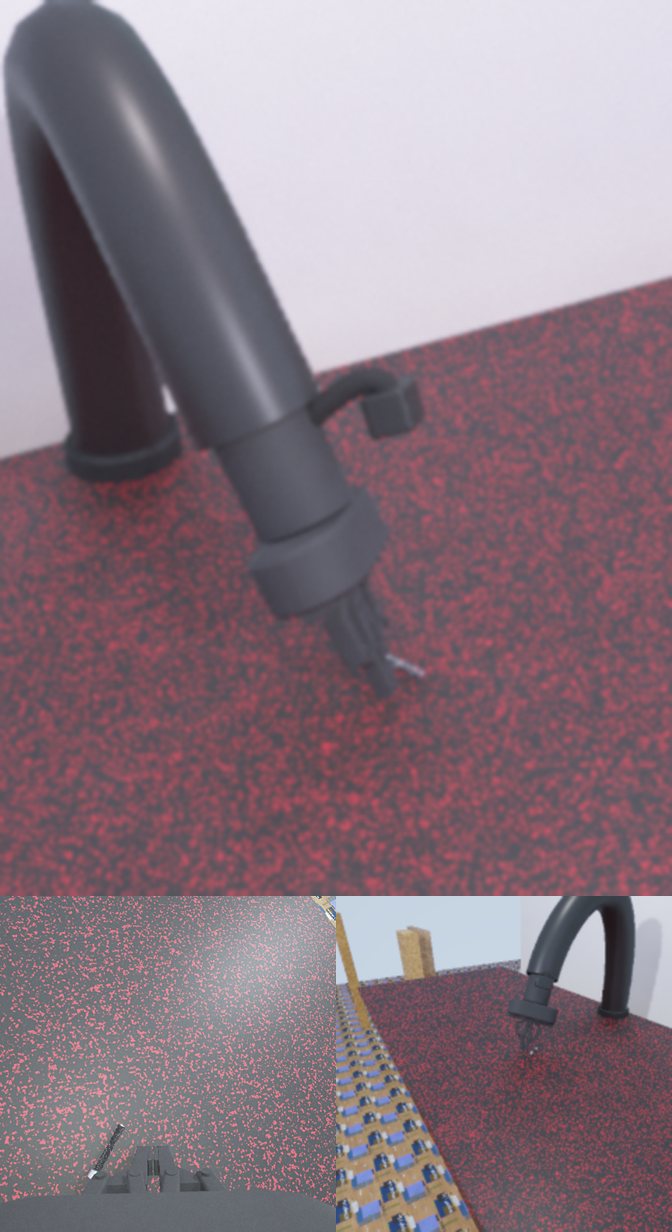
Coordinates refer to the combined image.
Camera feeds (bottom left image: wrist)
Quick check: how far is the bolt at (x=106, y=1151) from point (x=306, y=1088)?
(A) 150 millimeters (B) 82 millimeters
A
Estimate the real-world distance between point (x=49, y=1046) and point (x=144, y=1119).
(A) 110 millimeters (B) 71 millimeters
B
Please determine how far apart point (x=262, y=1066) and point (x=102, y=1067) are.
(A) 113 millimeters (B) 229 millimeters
A
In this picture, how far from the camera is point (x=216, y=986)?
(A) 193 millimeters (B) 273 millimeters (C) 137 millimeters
A
